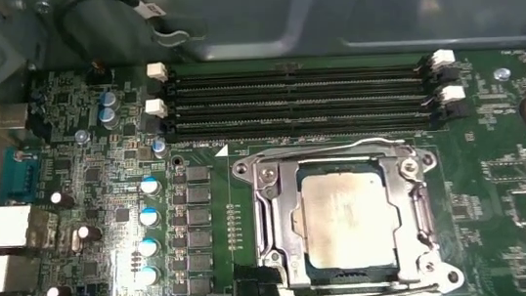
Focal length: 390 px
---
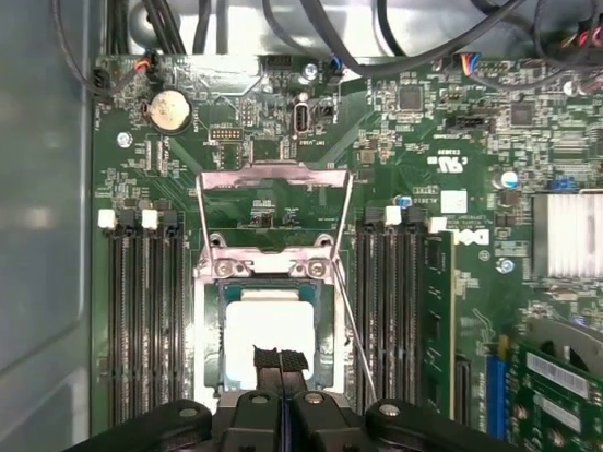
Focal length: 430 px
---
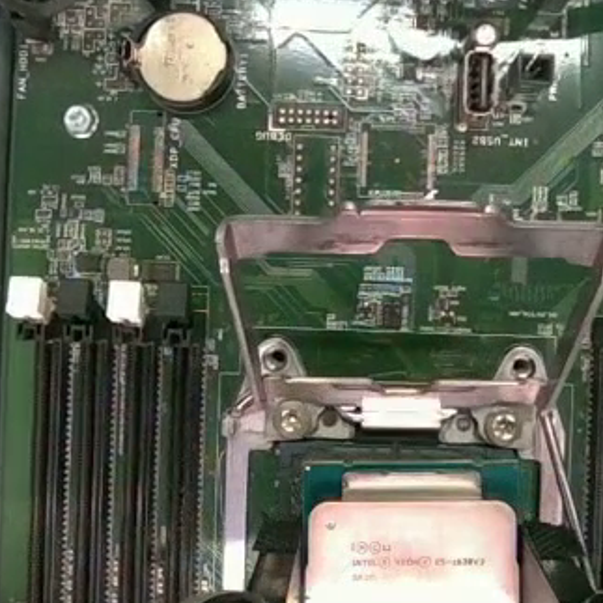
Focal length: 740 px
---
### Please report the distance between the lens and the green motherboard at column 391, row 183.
About 17.0 centimetres

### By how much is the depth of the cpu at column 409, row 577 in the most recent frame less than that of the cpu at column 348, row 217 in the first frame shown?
3.2 centimetres

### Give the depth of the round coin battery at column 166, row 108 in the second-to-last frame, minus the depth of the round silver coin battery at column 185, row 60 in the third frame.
5.3 centimetres

